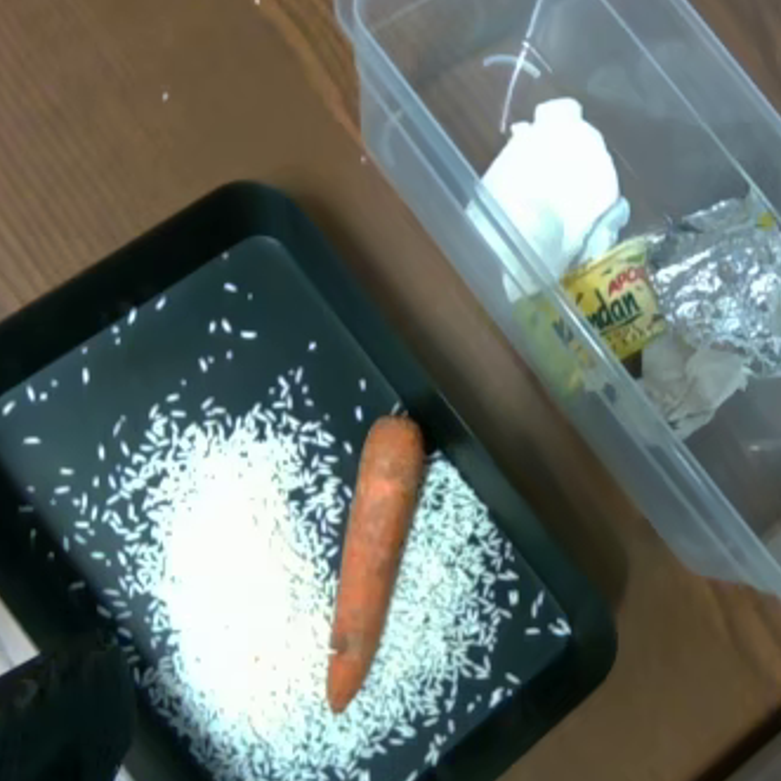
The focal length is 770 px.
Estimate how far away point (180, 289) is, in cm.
36.2
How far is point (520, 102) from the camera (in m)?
0.413
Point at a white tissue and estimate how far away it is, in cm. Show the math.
Pixel: (550, 175)
Endpoints: (513, 129), (577, 262)
Size in pixels = √((577 - 513)² + (262 - 129)²) = 148 px
Real size ≈ 7.6 cm
Distance = focal length × real size / size in pixels = 770 × 7.6 / 148 = 39.5 cm
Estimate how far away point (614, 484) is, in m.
0.384
